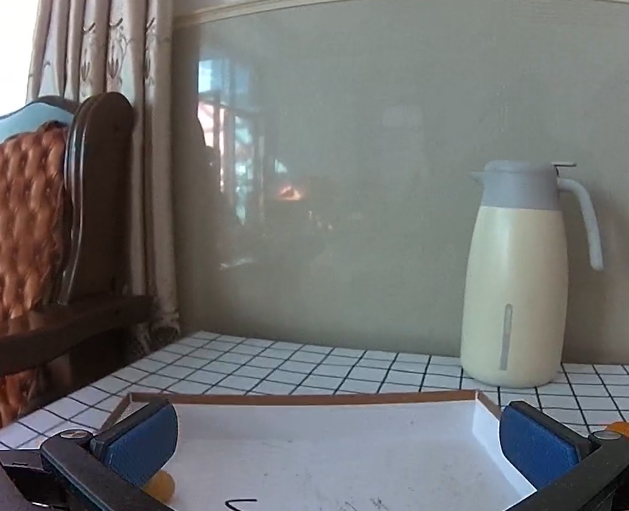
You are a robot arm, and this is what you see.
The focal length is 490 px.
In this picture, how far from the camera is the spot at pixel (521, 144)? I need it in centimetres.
65.0 cm
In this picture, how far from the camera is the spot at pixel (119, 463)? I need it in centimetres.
9.8 cm
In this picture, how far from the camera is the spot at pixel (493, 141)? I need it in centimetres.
66.4 cm
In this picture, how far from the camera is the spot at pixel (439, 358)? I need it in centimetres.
66.1 cm
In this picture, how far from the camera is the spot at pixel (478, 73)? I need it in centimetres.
65.9 cm
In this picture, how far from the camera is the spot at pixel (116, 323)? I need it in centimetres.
69.8 cm
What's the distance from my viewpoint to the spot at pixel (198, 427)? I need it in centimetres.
42.5 cm
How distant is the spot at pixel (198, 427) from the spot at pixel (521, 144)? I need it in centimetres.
56.1 cm
